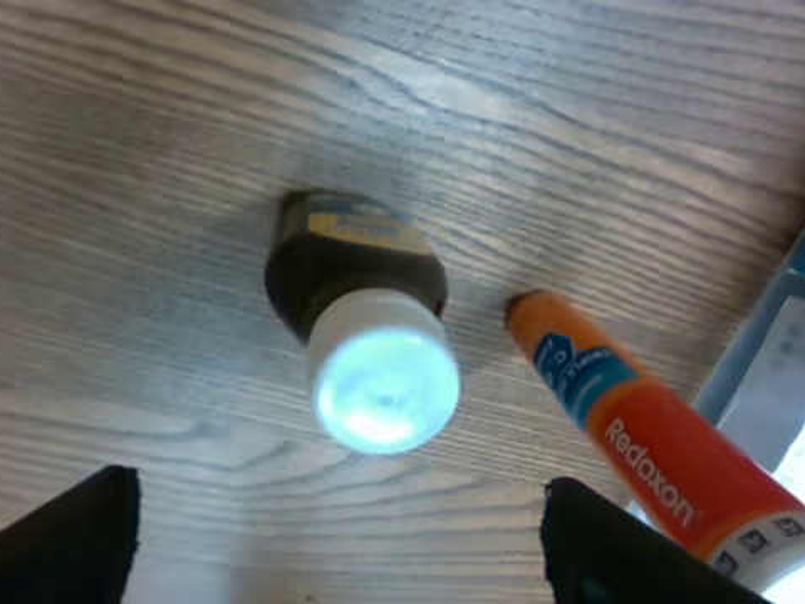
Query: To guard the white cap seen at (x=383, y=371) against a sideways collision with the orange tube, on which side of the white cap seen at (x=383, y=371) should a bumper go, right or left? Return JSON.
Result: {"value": "right"}
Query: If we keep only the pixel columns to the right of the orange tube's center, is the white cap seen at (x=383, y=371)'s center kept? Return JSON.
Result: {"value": "no"}
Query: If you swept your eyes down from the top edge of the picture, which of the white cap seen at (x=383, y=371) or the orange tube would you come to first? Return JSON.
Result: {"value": "the white cap"}
